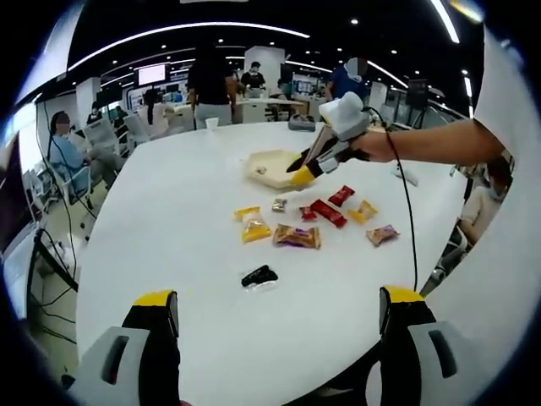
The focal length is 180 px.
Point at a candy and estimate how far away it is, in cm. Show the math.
Pixel: (318, 206)
Edges: (313, 202), (344, 224)
Size in the image = √((344 - 313)² + (224 - 202)²) = 38 px
True size ≈ 8.2 cm
Depth = focal length × true size / size in the image = 180 × 8.2 / 38 = 38.8 cm
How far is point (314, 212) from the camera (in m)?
0.39
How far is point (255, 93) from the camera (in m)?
3.29
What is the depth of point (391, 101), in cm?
426.8
